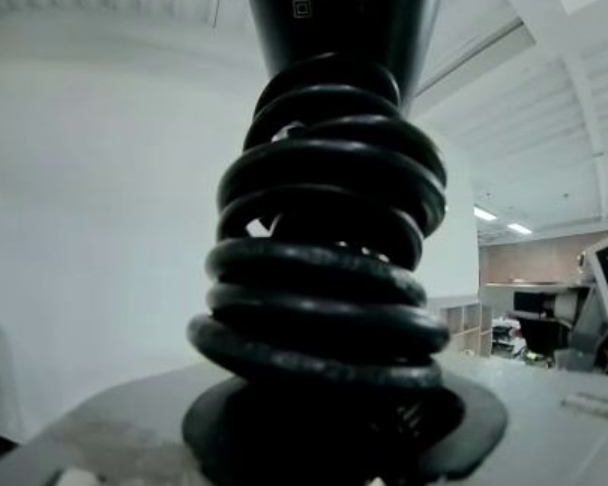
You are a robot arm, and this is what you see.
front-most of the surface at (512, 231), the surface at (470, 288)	surface at (470, 288)
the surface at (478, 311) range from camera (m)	1.52
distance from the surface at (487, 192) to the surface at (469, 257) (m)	1.80
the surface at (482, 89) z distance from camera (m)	1.14
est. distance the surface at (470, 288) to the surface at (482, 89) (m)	1.67
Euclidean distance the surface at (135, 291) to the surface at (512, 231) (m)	5.54
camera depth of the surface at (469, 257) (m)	1.73
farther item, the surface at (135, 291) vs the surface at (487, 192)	surface at (487, 192)
